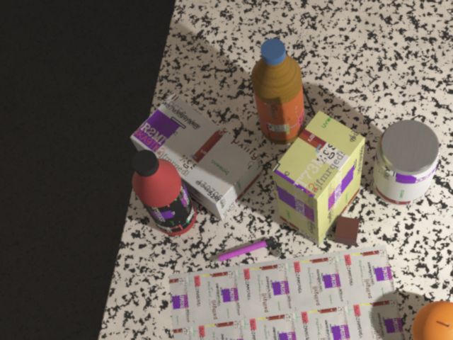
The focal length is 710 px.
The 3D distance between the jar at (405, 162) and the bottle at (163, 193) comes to 301mm.
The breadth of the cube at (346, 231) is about 30mm.
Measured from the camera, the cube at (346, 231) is 945mm away.
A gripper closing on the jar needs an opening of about 74mm.
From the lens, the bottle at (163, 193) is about 877mm away.
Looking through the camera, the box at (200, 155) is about 976mm away.
